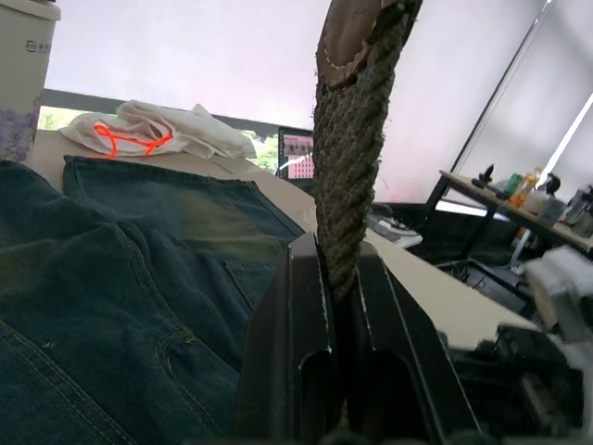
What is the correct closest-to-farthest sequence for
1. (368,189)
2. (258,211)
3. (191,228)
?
(368,189), (191,228), (258,211)

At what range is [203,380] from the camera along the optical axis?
0.229 metres

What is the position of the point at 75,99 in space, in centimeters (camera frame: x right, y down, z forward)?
(-41.8, -23.8, 68.8)

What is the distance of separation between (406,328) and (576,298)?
0.186m

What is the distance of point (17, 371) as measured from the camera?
19.6 cm

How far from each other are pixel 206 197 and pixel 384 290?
0.462 metres

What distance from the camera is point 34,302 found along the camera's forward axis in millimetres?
239

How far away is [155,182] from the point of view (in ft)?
1.569

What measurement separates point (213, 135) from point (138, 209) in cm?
33.8

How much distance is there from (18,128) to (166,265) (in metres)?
0.229

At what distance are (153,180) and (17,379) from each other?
325mm

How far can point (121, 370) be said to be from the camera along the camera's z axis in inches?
8.60

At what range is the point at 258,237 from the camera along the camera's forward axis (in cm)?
45.0

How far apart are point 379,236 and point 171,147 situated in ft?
1.277

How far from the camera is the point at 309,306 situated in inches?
2.52

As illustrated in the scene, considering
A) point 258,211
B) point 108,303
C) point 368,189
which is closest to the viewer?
point 368,189

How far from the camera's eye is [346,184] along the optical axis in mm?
68

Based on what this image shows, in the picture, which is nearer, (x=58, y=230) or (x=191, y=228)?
(x=58, y=230)

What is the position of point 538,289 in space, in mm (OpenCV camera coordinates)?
(141, 37, 208)

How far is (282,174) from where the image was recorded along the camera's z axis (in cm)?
102.0

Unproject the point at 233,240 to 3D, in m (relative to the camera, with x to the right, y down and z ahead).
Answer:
(-0.071, 0.018, 0.418)

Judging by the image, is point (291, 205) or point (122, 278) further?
point (291, 205)

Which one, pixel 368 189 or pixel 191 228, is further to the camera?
pixel 191 228
